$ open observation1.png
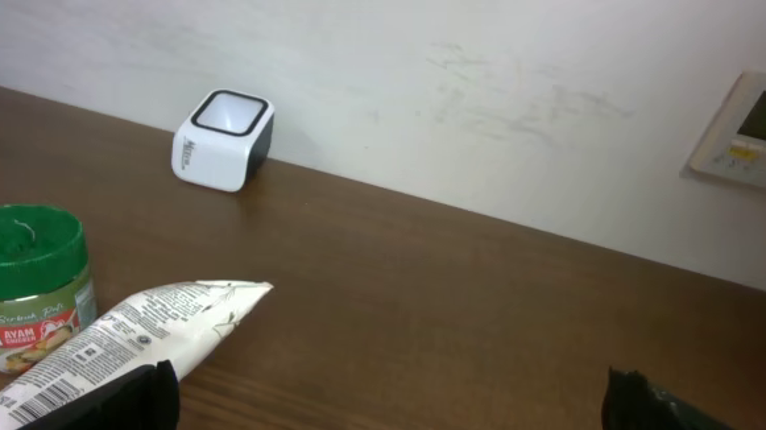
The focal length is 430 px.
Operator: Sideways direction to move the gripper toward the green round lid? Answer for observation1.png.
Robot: Left.
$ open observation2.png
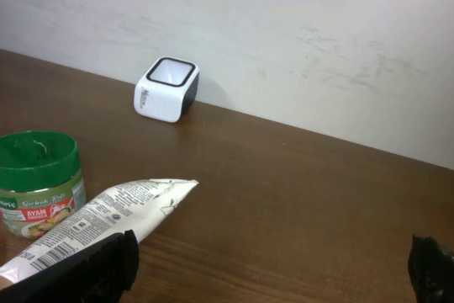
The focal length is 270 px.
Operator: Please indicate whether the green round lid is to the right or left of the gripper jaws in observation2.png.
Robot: Left.
